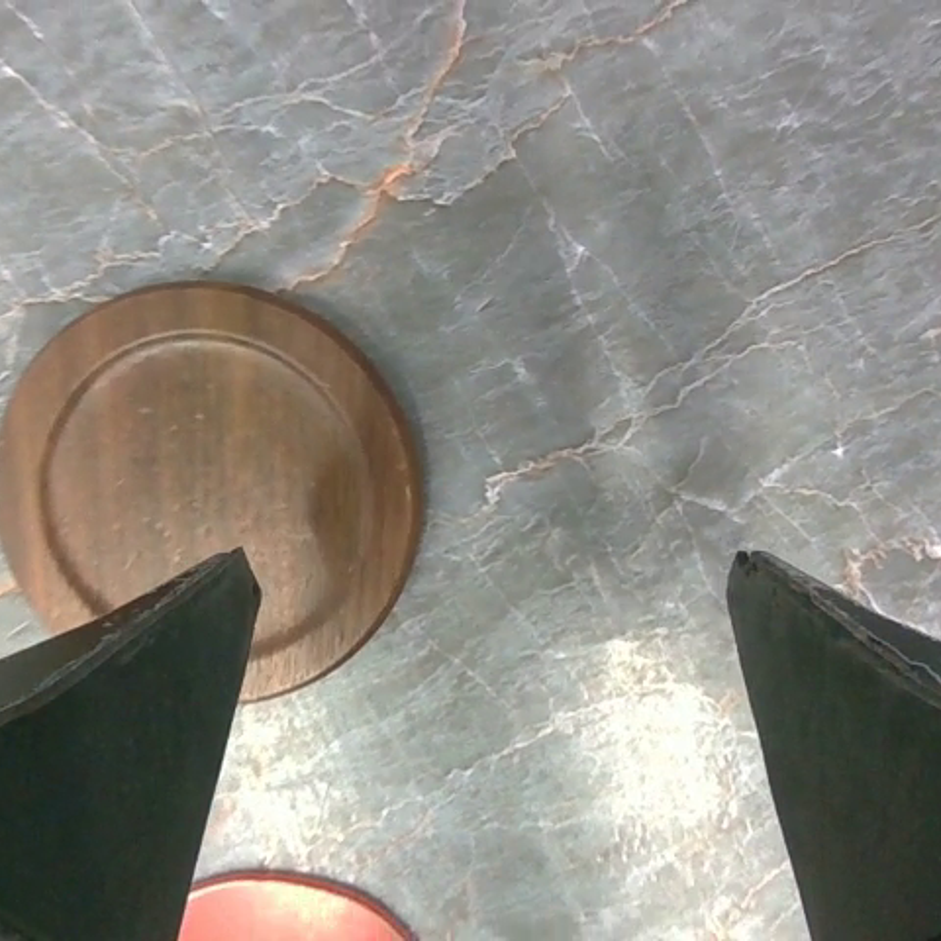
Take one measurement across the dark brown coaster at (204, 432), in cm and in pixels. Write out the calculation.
Physical span ≈ 8.9 cm
Edges: (9, 405), (412, 554)
Apparent span = √((412 - 9)² + (554 - 405)²) = 430 px
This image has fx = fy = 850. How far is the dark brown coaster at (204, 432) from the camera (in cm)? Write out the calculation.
Depth = focal length · physical span / apparent span = 850 · 8.9 / 430 = 17.6 cm
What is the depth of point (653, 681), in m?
0.19
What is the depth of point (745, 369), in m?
0.18
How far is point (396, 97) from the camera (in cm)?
17.0
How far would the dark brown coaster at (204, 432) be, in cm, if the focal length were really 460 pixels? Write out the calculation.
Depth = focal length · physical span / apparent span = 460 · 8.9 / 430 = 9.5 cm
